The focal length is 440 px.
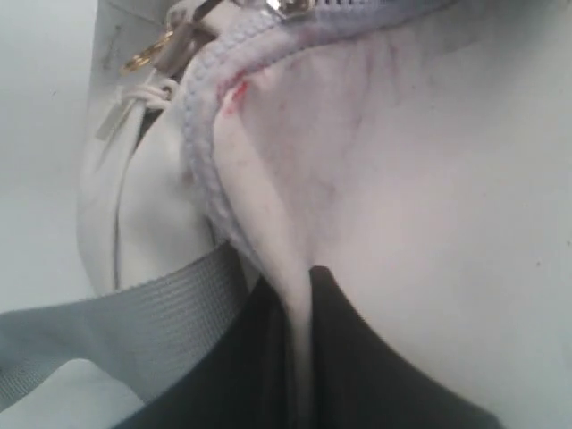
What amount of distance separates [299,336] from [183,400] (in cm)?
4.0

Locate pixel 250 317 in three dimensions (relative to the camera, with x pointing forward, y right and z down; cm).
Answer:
(9.1, -0.7, 2.5)

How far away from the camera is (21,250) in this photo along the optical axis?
213 mm

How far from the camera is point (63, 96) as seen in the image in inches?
8.97

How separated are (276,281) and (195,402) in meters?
0.045

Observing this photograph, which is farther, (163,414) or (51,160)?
(51,160)

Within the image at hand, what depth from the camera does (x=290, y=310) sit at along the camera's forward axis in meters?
0.097

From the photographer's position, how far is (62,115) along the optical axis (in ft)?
0.742

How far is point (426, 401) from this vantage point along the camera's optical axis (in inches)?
2.41

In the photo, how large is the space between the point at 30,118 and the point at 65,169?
3.1 cm

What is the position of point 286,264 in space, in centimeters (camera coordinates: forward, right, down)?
(11.1, 0.0, 1.8)

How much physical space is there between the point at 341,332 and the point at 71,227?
0.584 ft

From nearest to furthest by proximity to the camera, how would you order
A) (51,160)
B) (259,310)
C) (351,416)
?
(351,416) < (259,310) < (51,160)

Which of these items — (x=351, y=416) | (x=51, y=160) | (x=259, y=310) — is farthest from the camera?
(x=51, y=160)

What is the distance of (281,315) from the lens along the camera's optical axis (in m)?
0.093

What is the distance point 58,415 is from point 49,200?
10.1 cm

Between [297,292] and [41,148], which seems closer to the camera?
[297,292]

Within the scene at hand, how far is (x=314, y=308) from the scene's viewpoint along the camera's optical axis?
0.311 feet

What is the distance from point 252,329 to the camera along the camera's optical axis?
0.283ft

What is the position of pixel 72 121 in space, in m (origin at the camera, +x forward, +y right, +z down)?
(0.226, -0.108, -0.037)

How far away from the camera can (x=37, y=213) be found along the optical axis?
8.54 inches

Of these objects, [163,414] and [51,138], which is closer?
[163,414]
